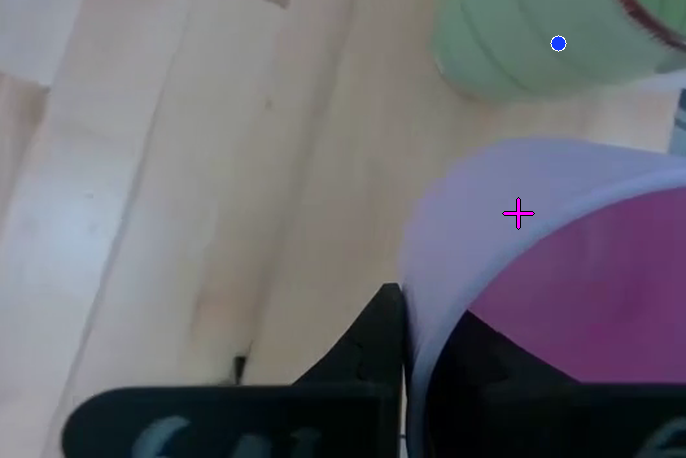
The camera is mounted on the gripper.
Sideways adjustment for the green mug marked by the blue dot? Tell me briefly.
About 4.8 centimeters right.
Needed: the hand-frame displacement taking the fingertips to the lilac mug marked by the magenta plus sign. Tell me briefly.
About 1.7 centimeters right, 3.3 centimeters up and 2.6 centimeters back.
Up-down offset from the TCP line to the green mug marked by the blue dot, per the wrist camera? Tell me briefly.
6.5 centimeters up.
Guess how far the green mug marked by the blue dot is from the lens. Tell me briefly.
About 12.7 centimeters from the camera.
